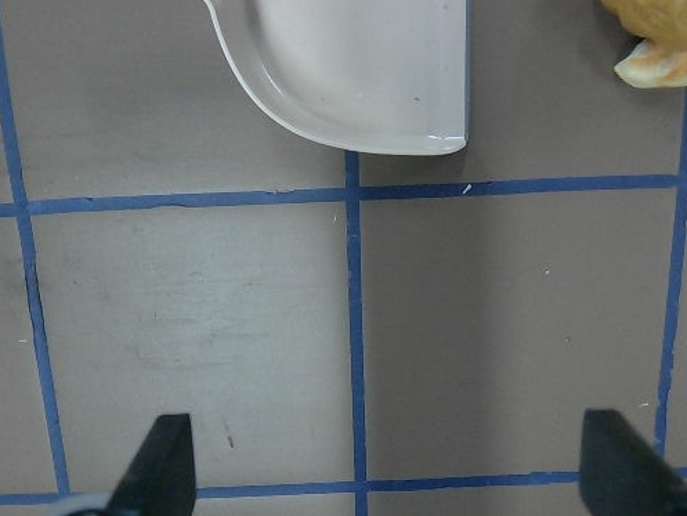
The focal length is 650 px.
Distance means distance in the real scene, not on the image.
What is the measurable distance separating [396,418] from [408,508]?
82 millimetres

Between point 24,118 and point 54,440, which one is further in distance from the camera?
point 54,440

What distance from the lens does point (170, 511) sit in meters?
0.123

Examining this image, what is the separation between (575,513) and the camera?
533 millimetres

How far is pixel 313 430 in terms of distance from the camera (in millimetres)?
512

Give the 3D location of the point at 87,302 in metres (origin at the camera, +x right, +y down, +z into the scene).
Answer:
(-0.192, 0.033, 0.485)

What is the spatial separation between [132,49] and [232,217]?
0.439ft

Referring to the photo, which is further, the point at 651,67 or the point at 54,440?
the point at 54,440

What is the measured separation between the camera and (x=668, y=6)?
0.389 metres

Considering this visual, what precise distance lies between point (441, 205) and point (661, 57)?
172 millimetres

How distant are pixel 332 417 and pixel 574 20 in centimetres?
33.9

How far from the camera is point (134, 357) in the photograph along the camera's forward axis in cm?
49.6

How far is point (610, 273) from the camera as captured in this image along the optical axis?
0.485 metres

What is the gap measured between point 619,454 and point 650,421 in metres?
0.444

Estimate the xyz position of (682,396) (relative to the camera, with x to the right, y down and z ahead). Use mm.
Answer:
(267, 109, 509)

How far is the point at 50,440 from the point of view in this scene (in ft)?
1.676

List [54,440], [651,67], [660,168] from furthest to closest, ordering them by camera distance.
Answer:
1. [54,440]
2. [660,168]
3. [651,67]

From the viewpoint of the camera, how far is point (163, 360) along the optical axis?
19.55 inches

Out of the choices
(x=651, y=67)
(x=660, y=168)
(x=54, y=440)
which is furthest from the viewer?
(x=54, y=440)

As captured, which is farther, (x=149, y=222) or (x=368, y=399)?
(x=368, y=399)

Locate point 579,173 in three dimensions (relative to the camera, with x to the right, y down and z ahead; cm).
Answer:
(17.0, -6.1, 46.7)

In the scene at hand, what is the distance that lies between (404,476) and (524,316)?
0.162m

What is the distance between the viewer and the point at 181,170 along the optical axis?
0.462m
